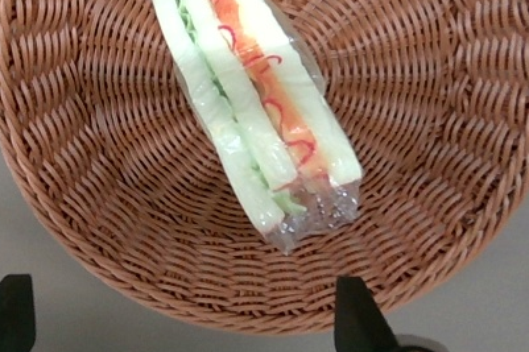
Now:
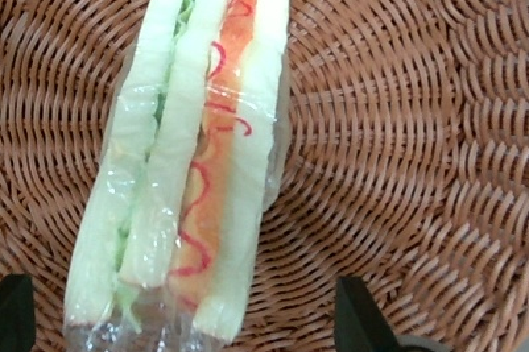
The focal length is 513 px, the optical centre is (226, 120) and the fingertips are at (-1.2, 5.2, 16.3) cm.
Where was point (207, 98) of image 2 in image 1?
[241, 60]
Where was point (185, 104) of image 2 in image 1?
[232, 74]
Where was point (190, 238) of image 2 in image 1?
[293, 142]
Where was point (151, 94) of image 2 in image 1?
[208, 85]
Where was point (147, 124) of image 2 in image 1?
[220, 102]
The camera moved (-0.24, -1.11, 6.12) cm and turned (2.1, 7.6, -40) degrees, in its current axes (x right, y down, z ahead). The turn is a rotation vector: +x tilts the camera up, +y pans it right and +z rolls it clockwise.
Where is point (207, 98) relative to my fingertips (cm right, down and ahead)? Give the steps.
In image 1: (241, 60)
Lens distortion: small
With the camera's turn undone = (241, 60) rotated by (-2.1, -7.6, 40) degrees = (207, 78)
Disparity in y = 78 - 98 = -20 px
Pixels from centre = 78 - 120 = -42 px
Depth = (focal length * move down - pixels from centre * move ahead) / disparity = (513 * (-1.11) - (-42) * 6.12) / (-20) = (-569.43 - (-257.04)) / (-20) = -312.39 / (-20) = 15.6 cm
Right of the camera = (x - centre x) * depth / focal length = (207 - 226) * 15.6 / 513 = -0.6 cm
Down from the camera = (y - centre y) * depth / focal length = (98 - 120) * 15.6 / 513 = -0.7 cm
Offset = (right, down, depth) - fingertips = (-0.6, -0.7, 15.6) - (-1.2, 5.2, 16.3) = (0.6, -5.9, -0.7) cm
Between the fingers? no
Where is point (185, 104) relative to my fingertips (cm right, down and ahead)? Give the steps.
In image 1: (232, 74)
Lens distortion: small
With the camera's turn undone = (232, 74) rotated by (-2.1, -7.6, 40) degrees = (191, 83)
Disparity in y = 83 - 104 = -21 px
Pixels from centre = 83 - 120 = -37 px
Depth = (focal length * move down - pixels from centre * move ahead) / disparity = (513 * (-1.11) - (-37) * 6.12) / (-21) = (-569.43 - (-226.44)) / (-21) = -342.99 / (-21) = 16.3 cm
Right of the camera = (x - centre x) * depth / focal length = (185 - 226) * 16.3 / 513 = -1.3 cm
Down from the camera = (y - centre y) * depth / focal length = (104 - 120) * 16.3 / 513 = -0.5 cm
Offset = (right, down, depth) - fingertips = (-1.3, -0.5, 16.3) - (-1.2, 5.2, 16.3) = (-0.1, -5.7, 0.0) cm
Between the fingers? no
